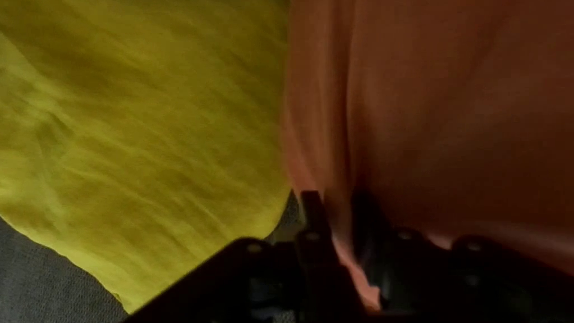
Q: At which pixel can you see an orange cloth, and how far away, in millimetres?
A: (462, 101), 163 mm
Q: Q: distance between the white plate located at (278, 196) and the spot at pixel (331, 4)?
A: no white plate in view
